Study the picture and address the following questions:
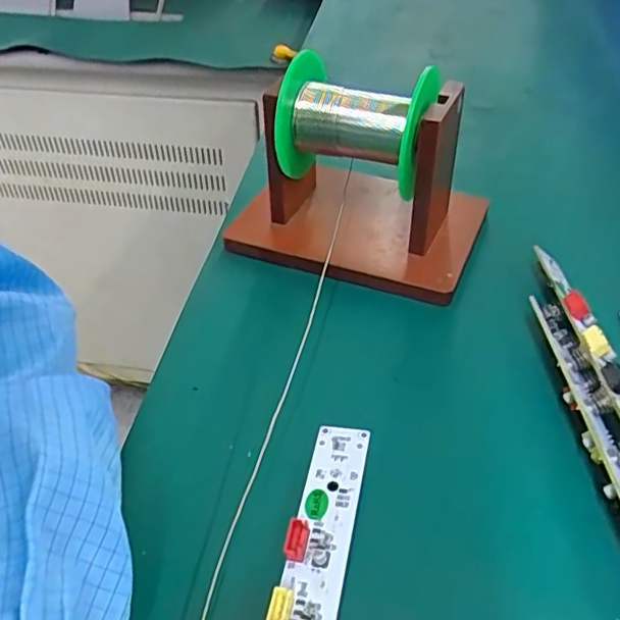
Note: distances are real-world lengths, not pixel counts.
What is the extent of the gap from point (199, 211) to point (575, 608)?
2.459 ft

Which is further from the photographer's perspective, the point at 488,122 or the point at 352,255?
the point at 488,122

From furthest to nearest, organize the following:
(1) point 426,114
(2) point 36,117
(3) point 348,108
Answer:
(2) point 36,117 > (3) point 348,108 > (1) point 426,114

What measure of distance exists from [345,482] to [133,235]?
2.638ft

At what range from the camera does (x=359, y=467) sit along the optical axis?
0.24 meters

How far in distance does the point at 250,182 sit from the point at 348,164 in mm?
75

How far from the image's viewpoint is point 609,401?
255 millimetres

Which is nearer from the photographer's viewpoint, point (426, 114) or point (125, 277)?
point (426, 114)

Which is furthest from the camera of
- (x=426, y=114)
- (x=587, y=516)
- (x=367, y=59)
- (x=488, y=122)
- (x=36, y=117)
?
(x=36, y=117)

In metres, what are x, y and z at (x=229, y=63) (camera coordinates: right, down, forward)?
(-0.090, -0.276, 0.691)

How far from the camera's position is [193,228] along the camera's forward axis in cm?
90.1

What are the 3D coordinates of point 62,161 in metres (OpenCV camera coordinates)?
(-0.351, -0.211, 0.875)

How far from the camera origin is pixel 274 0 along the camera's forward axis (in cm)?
86.4

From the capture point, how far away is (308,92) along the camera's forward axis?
0.34m

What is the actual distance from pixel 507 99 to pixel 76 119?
569 millimetres

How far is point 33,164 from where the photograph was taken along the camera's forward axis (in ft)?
2.90

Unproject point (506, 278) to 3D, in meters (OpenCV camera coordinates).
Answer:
(0.112, -0.018, 0.353)

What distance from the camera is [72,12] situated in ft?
2.88

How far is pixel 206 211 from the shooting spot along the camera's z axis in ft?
2.86

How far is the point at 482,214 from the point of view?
36.1 cm

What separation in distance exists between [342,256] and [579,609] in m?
0.21

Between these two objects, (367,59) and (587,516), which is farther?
(367,59)

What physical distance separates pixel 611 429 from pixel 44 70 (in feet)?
2.57
